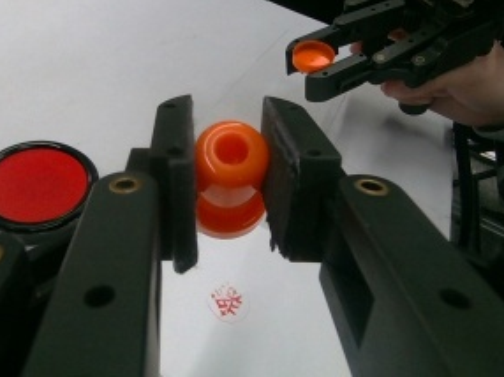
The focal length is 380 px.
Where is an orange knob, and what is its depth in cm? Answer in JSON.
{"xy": [229, 143], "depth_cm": 10.0}
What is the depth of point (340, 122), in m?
0.34
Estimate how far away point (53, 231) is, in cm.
20.1
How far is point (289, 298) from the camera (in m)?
0.21
